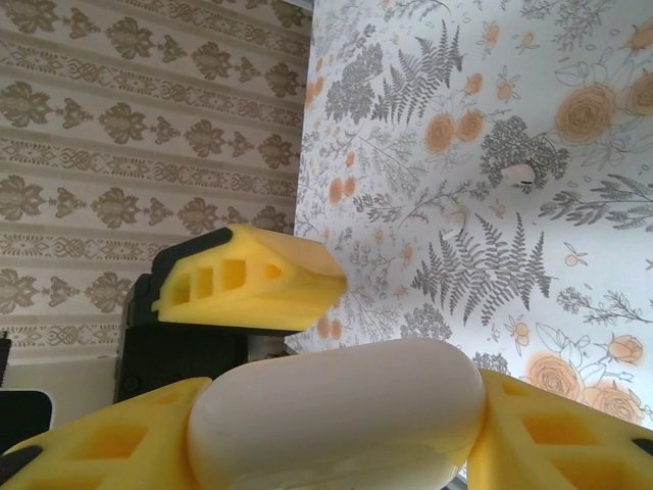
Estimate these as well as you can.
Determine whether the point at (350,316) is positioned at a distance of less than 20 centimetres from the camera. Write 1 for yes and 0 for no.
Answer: 0
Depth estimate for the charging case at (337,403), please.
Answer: Estimated at 6.4 centimetres.
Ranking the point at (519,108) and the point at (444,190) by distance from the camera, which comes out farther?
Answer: I think the point at (444,190).
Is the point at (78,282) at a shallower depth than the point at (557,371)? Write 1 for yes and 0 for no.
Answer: 0
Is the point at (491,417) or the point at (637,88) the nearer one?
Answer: The point at (491,417) is closer to the camera.
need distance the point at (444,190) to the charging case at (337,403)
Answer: It comes to 36.2 centimetres.
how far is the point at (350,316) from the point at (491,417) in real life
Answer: Just about 47.1 centimetres.
